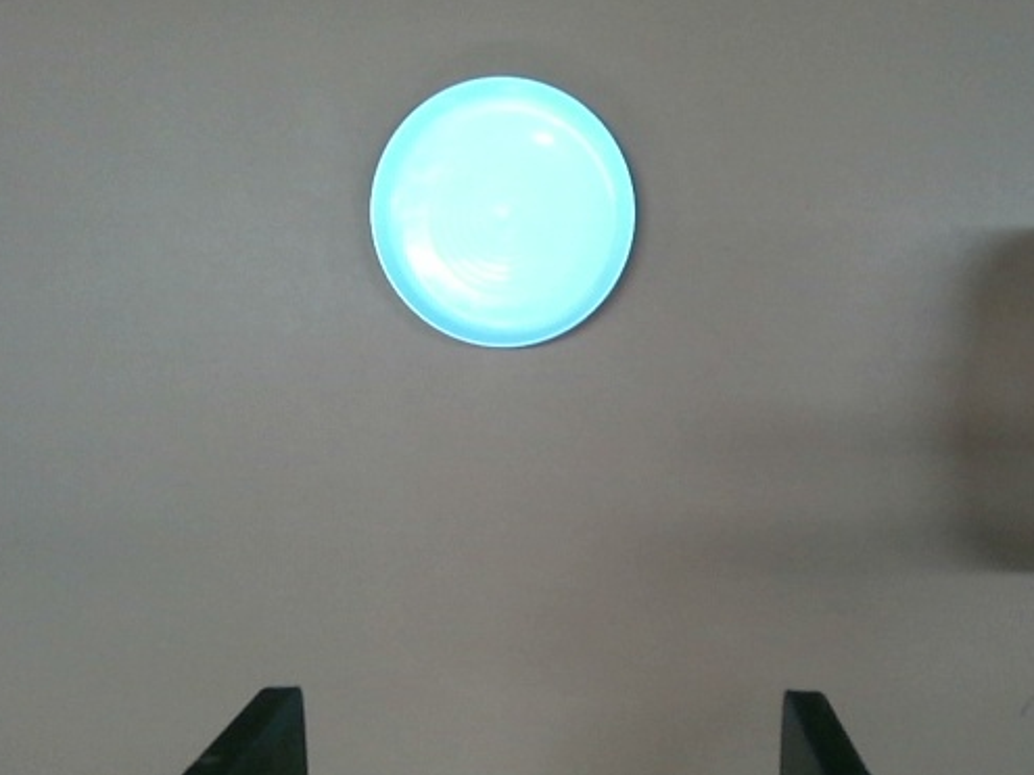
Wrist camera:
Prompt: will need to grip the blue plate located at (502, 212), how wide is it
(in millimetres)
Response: Roughly 186 millimetres

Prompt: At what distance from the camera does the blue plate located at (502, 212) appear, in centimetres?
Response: Roughly 57.7 centimetres

